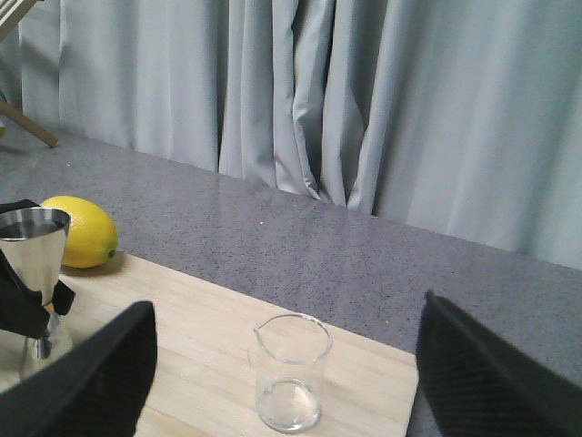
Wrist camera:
How far in the gripper's pointing direction does the jigger lie beyond the fingertips?
A: 0.035 metres
B: 0.106 metres
C: 0.183 metres
D: 0.061 metres
C: 0.183 metres

Measured only along the gripper's pointing direction, how far away from the fingertips is the lemon at x=92, y=240?
A: 0.432 metres
B: 0.278 metres
B: 0.278 metres

Lateral shift needed to align the end effector with the jigger?
A: 0.171 metres left
B: 0.171 metres right
A: 0.171 metres left

